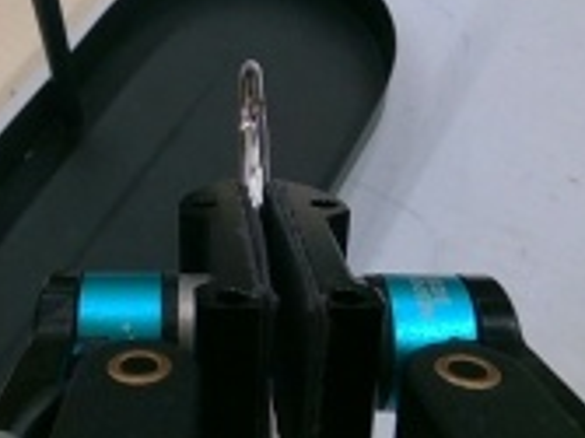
Range to the tray located at 194,54? Report lengths in cm. A rough figure will do.
43
